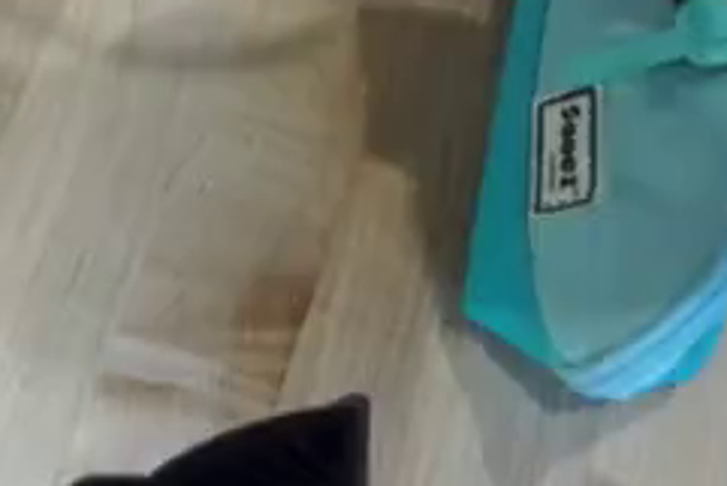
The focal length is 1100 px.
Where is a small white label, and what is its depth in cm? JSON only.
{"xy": [562, 113], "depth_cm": 28.2}
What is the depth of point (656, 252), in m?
0.258
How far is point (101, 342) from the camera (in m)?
0.284
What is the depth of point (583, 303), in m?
0.272
